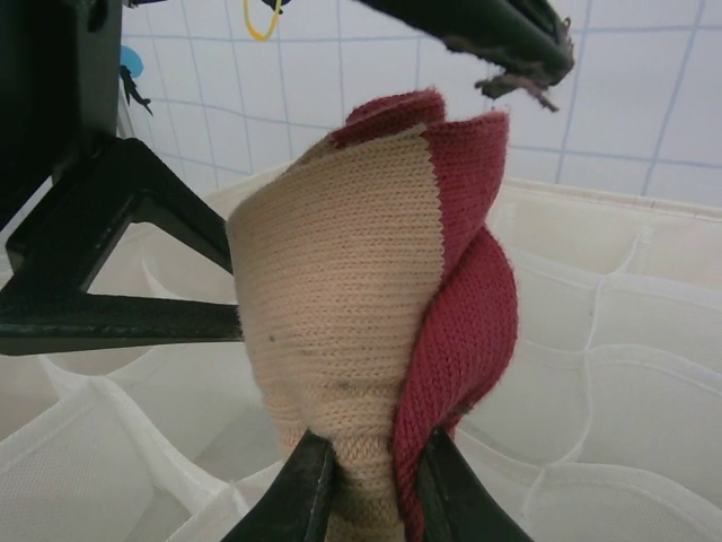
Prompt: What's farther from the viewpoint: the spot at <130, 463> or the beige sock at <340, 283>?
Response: spot at <130, 463>

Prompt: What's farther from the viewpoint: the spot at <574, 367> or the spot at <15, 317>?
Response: spot at <574, 367>

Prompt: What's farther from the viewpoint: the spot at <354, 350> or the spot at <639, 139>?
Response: spot at <639, 139>

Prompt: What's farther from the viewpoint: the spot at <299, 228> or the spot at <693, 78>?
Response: spot at <693, 78>

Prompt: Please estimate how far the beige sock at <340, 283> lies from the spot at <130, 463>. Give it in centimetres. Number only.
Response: 16.9

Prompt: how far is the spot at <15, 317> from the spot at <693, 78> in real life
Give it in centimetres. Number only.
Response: 35.7

